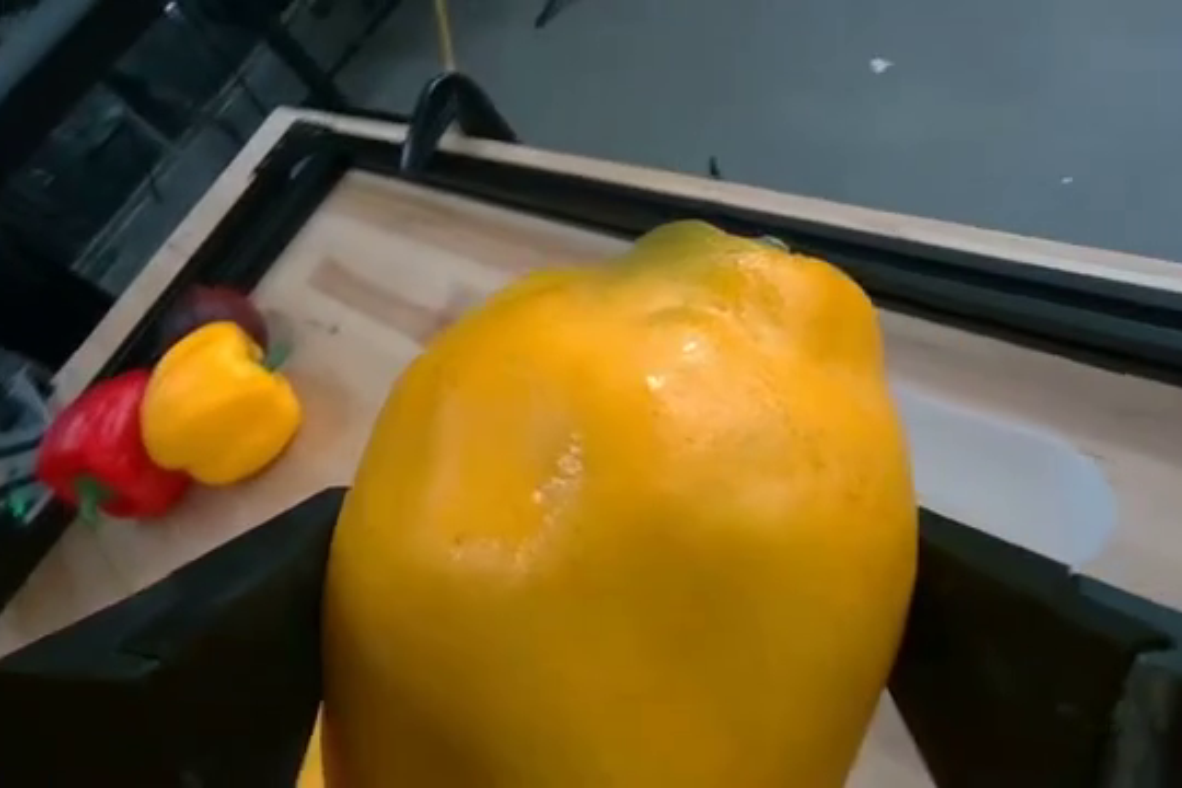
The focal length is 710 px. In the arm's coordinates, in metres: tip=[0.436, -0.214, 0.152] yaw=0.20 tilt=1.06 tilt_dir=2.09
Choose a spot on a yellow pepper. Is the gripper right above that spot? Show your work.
Yellow pepper: pixel (222, 403)
Spot straight below the gripper: (610, 518)
Gap right in the image ≈ -0.255 m
Gap up in the image ≈ 0.162 m
Image right, in the arm's axes = (cos(yaw), sin(yaw)) = (cos(0.20), sin(0.20)) = (0.980, 0.199)
Image up, in the arm's axes = (-sin(yaw), cos(yaw)) = (-0.199, 0.980)
Move = gap right · image right + gap up · image up = -0.255 · (0.980, 0.199) + 0.162 · (-0.199, 0.980) = (-0.282, 0.108) m
New position = tip + move = (0.436, -0.214) + (-0.282, 0.108) = (0.154, -0.106) m
Distance to move = √((-0.282)² + 0.108²) = 0.302 m
Lined up (within 0.02 m)? 0.302 ≥ 0.02, so no
